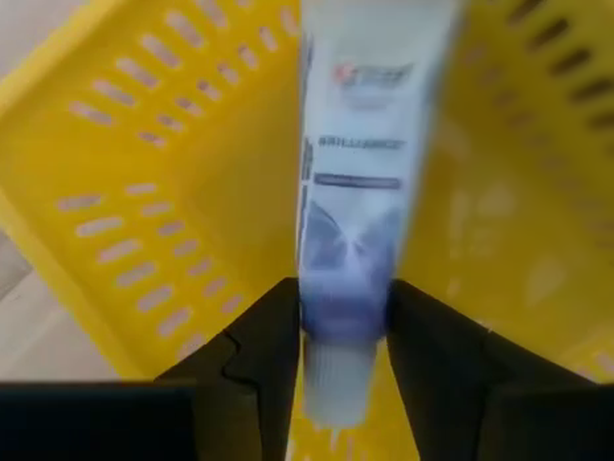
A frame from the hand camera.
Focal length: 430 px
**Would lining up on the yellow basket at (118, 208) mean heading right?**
no

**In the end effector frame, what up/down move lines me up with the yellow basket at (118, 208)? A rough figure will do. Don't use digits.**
one inch up

